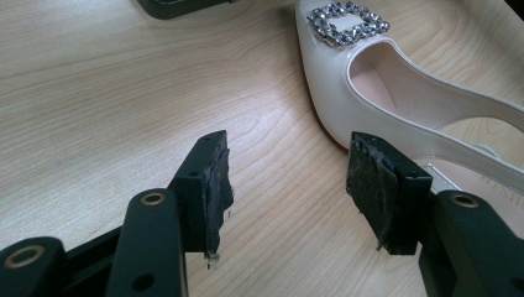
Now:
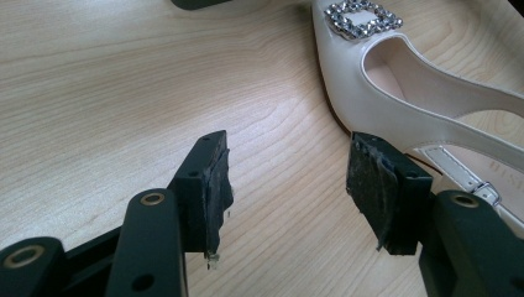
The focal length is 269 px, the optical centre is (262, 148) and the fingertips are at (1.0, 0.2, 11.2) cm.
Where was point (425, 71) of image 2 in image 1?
[414, 76]
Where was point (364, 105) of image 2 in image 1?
[350, 115]
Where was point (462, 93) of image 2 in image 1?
[452, 99]
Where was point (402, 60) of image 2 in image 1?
[390, 64]
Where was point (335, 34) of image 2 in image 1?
[319, 40]
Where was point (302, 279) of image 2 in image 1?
out of view
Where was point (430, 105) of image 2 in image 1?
[420, 112]
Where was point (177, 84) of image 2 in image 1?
[152, 102]
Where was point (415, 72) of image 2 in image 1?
[404, 76]
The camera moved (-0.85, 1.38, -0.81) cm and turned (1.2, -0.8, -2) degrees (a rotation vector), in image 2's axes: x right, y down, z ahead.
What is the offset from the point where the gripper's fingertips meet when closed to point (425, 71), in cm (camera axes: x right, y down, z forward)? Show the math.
Match in image 1: (414, 76)
Lens distortion: small
Without the rotation = (414, 76) rotated by (-1.2, 0.8, 2) degrees = (421, 87)
Shift in y = 87 - 71 = 16 px
Pixels from centre = 87 - 148 = -61 px
Depth = (focal length × move down - pixels from centre × move ahead) / shift = (269 × 1.38 - (-61) × (-0.81)) / 16 = (371.22 - 49.41) / 16 = 321.81 / 16 = 20.1 cm
Right of the camera = (x - centre x) × depth / focal length = (425 - 262) × 20.1 / 269 = 12.2 cm
Down from the camera = (y - centre y) × depth / focal length = (71 - 148) × 20.1 / 269 = -5.8 cm
From the fingertips = (right, down, depth) - fingertips = (12.2, -5.8, 20.1) - (1.0, 0.2, 11.2) = (11.2, -6.0, 8.9) cm
Between the fingers? no
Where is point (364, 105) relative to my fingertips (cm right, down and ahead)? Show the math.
Match in image 1: (350, 115)
Lens distortion: small
Without the rotation = (350, 115) rotated by (-1.2, 0.8, 2) degrees = (355, 124)
Shift in y = 124 - 105 = 19 px
Pixels from centre = 124 - 148 = -24 px
Depth = (focal length × move down - pixels from centre × move ahead) / shift = (269 × 1.38 - (-24) × (-0.81)) / 19 = (371.22 - 19.44) / 19 = 351.78 / 19 = 18.5 cm
Right of the camera = (x - centre x) × depth / focal length = (364 - 262) × 18.5 / 269 = 7.0 cm
Down from the camera = (y - centre y) × depth / focal length = (105 - 148) × 18.5 / 269 = -3.0 cm
From the fingertips = (right, down, depth) - fingertips = (7.0, -3.0, 18.5) - (1.0, 0.2, 11.2) = (6.0, -3.2, 7.3) cm
Between the fingers? no
